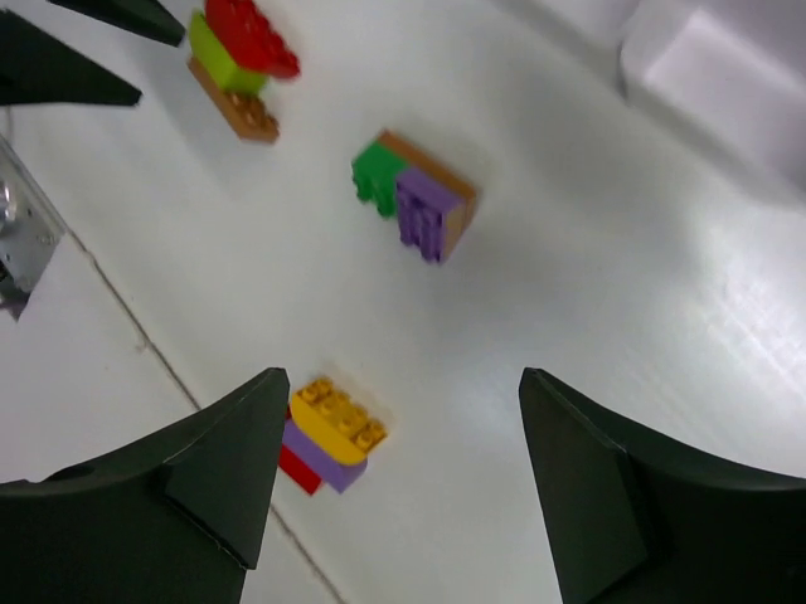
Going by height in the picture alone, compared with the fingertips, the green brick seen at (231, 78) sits higher.
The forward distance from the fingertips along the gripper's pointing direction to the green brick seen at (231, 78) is 0.221 m.
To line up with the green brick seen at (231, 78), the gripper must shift left.
